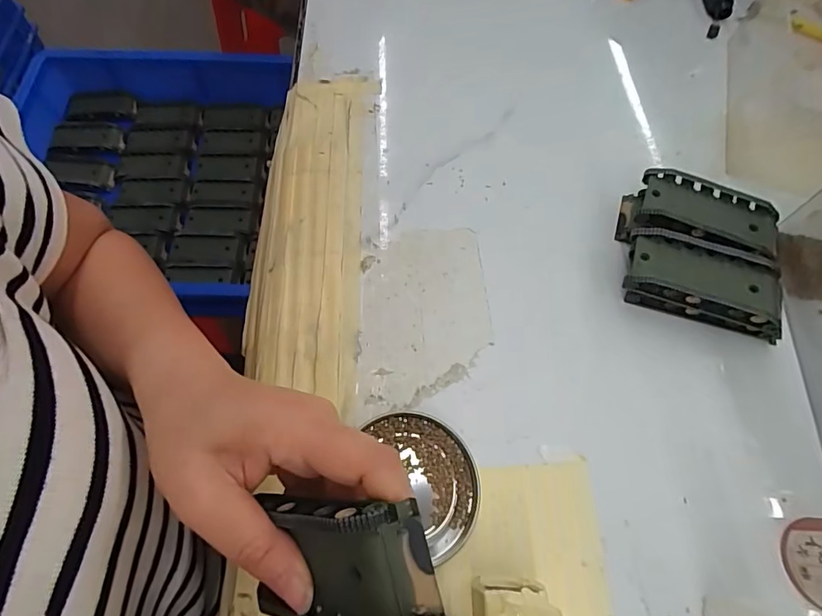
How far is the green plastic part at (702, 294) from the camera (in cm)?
30.7
